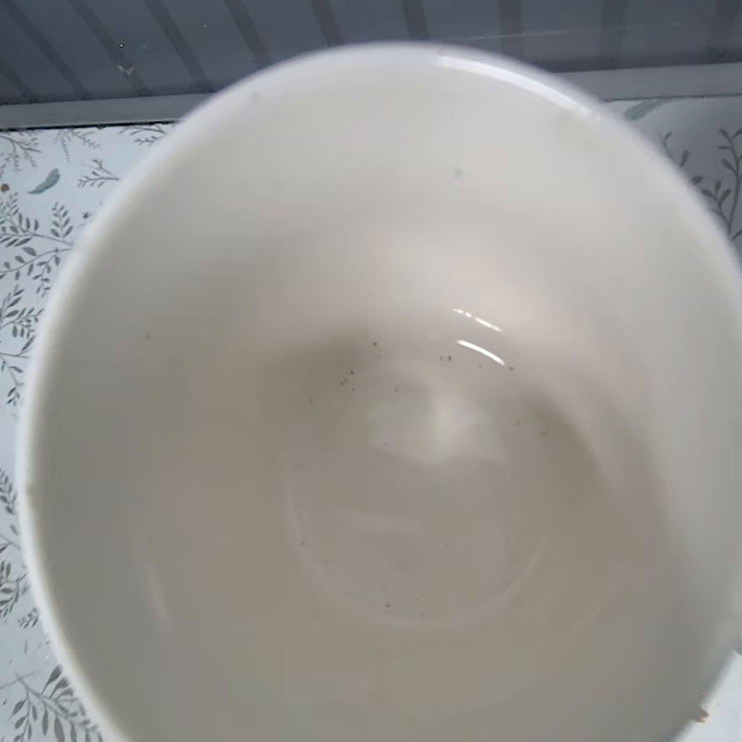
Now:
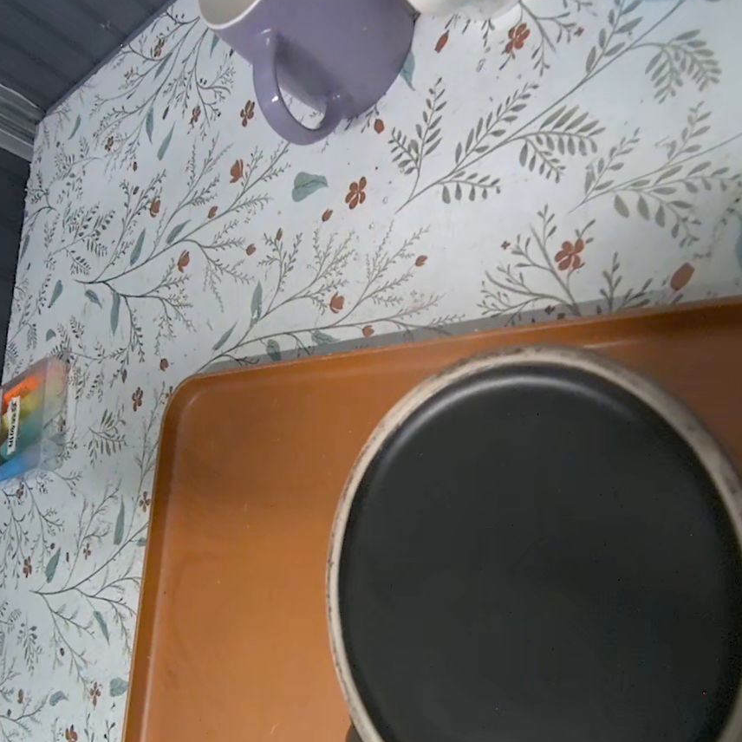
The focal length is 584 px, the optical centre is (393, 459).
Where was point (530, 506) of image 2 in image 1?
out of view
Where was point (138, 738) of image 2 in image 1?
out of view
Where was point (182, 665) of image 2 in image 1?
out of view
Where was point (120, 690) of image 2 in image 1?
out of view
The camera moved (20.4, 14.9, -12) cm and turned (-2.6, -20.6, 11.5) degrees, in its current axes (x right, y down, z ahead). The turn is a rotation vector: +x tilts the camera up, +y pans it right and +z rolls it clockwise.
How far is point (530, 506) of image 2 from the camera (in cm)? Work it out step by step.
Match in image 1: out of view, so can't triangulate
Depth: about 12.6 cm
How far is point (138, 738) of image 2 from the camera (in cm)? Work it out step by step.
Match in image 1: out of view, so can't triangulate
Depth: about 38.4 cm
